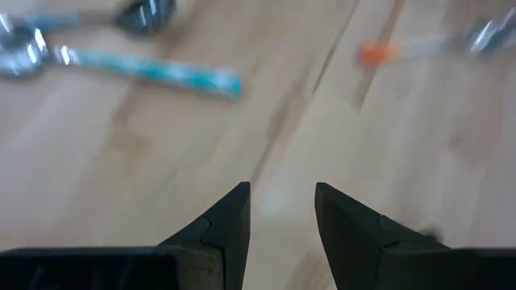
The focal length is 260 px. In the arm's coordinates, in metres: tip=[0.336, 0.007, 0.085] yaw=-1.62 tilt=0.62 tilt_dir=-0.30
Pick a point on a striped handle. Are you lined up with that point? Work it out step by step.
Striped handle: at (212, 80)
Where the gripper would land, going straight down: (252, 202)
Error right in the image ≈ -0.034 m
Error up in the image ≈ 0.091 m
Image right, in the arm's axes = (cos(yaw), sin(yaw)) = (cos(-1.62), sin(-1.62)) = (-0.049, -0.999)
Image up, in the arm's axes = (-sin(yaw), cos(yaw)) = (0.999, -0.049)
Move = error right × image right + error up × image up = -0.034 × (-0.049, -0.999) + 0.091 × (0.999, -0.049) = (0.093, 0.030) m
New position = tip + move = (0.336, 0.007) + (0.093, 0.030) = (0.429, 0.037) m
Distance to move = √(0.093² + 0.030²) = 0.098 m
Lined up (within 0.02 m)? 0.098 ≥ 0.02, so no
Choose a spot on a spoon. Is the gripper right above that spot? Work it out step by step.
Spoon: at (26, 52)
Where the gripper would land, going straight down: (252, 202)
Error right in the image ≈ -0.165 m
Error up in the image ≈ 0.103 m
Image right, in the arm's axes = (cos(yaw), sin(yaw)) = (cos(-1.62), sin(-1.62)) = (-0.049, -0.999)
Image up, in the arm's axes = (-sin(yaw), cos(yaw)) = (0.999, -0.049)
Move = error right × image right + error up × image up = -0.165 × (-0.049, -0.999) + 0.103 × (0.999, -0.049) = (0.111, 0.160) m
New position = tip + move = (0.336, 0.007) + (0.111, 0.160) = (0.447, 0.167) m
Distance to move = √(0.111² + 0.160²) = 0.195 m
Lined up (within 0.02 m)? 0.195 ≥ 0.02, so no
